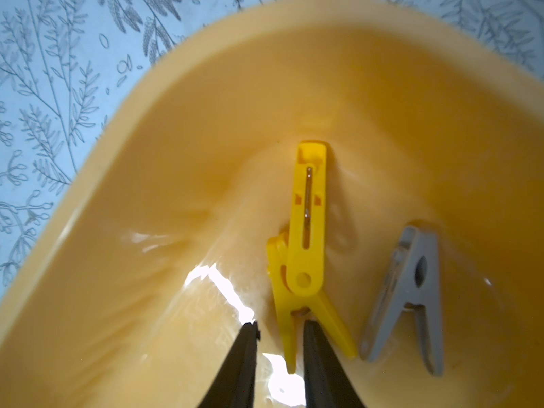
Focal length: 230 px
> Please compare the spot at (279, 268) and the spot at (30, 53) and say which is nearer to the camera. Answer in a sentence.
The spot at (279, 268) and the spot at (30, 53) differ in depth, and the closer of them is the spot at (279, 268).
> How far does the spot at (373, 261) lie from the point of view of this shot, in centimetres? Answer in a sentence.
The z-distance from the camera to the spot at (373, 261) is 10.0 cm.
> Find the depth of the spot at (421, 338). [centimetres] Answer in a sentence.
From where the picture was taken, the spot at (421, 338) is about 9.6 cm away.
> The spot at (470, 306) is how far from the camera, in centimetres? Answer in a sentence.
In camera coordinates, the spot at (470, 306) has a depth of 9.5 cm.
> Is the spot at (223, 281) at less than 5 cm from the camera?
no
